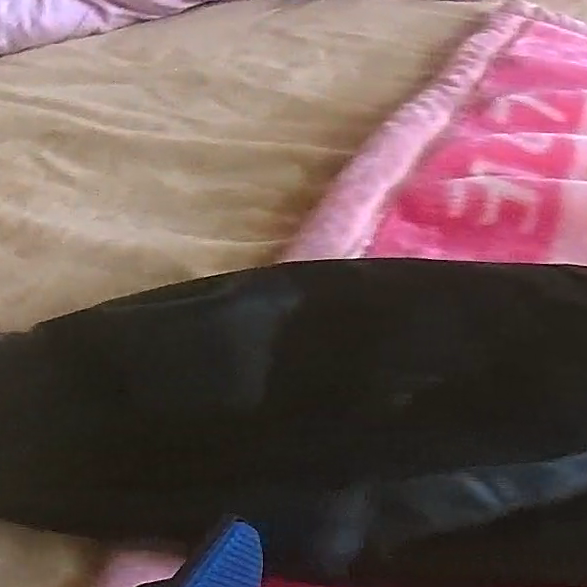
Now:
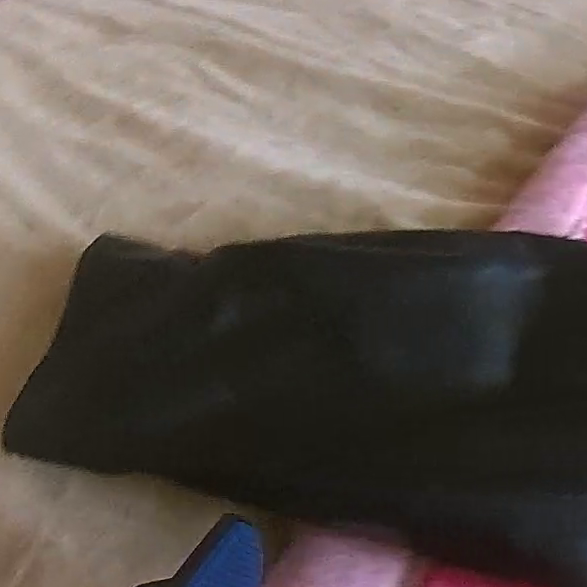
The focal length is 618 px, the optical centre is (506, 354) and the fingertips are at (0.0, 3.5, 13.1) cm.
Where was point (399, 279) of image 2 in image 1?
[167, 327]
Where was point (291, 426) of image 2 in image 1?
[89, 464]
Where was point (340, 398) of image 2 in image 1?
[122, 436]
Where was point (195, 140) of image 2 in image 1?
[35, 228]
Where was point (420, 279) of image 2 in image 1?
[184, 324]
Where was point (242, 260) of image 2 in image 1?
[51, 332]
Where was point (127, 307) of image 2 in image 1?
out of view
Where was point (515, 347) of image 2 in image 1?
[268, 371]
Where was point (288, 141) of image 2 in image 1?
[111, 213]
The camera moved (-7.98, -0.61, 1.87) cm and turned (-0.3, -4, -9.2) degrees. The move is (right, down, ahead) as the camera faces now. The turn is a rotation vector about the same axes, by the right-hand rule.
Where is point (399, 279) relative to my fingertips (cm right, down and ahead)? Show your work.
Same point in image 1: (167, 327)
Lens distortion: too large to triangulate
Depth by eye ≈ 21.4 cm
Right of the camera = (x - centre x) × depth / focal length = (399 - 506) × 21.4 / 618 = -3.7 cm
Down from the camera = (y - centre y) × depth / focal length = (279 - 354) × 21.4 / 618 = -2.6 cm
From the fingertips = (right, down, depth) - fingertips = (-3.7, -2.6, 21.4) - (0.0, 3.5, 13.1) = (-3.7, -6.1, 8.3) cm
Between the fingers? no
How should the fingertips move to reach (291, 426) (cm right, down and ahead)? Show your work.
Same point in image 1: (89, 464)
Lens distortion: too large to triangulate
Depth by eye ≈ 17.6 cm
Right of the camera ≈ -6.4 cm
Down from the camera ≈ 2.2 cm
From the fingertips = (right, down, depth) - fingertips = (-6.4, 2.2, 17.6) - (0.0, 3.5, 13.1) = (-6.4, -1.3, 4.5) cm
Between the fingers? no
